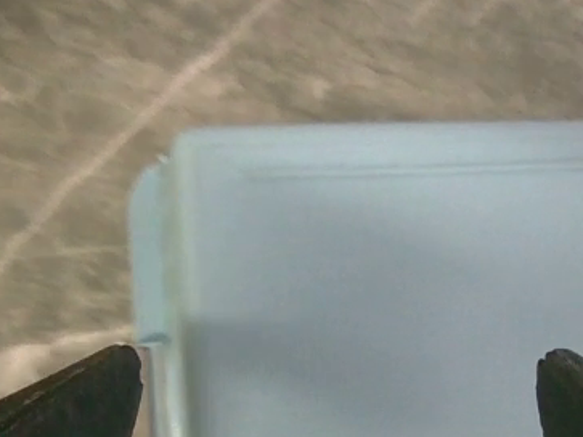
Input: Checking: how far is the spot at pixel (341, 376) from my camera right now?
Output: 175 millimetres
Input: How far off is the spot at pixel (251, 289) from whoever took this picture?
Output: 175 millimetres
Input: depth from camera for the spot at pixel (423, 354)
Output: 179 millimetres
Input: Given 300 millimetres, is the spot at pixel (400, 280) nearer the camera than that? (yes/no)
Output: yes
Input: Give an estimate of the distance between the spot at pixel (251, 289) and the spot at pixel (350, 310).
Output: 26 millimetres
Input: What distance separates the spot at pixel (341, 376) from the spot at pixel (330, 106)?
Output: 127 millimetres
